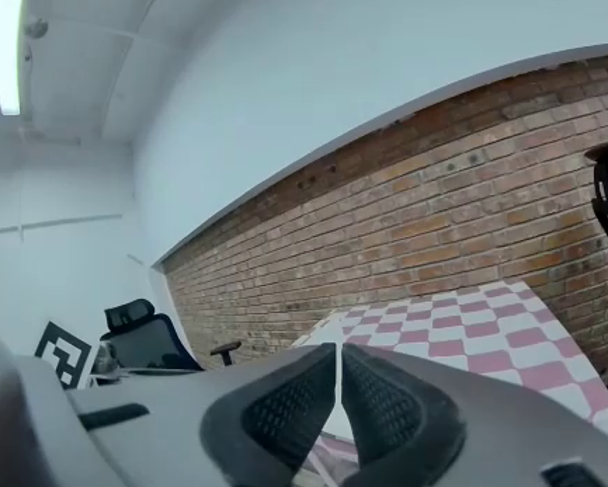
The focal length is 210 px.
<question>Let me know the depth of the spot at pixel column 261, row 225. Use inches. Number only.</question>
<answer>47.8</answer>
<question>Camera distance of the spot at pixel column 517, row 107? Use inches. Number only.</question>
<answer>16.5</answer>
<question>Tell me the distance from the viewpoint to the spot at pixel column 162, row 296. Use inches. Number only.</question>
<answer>95.3</answer>
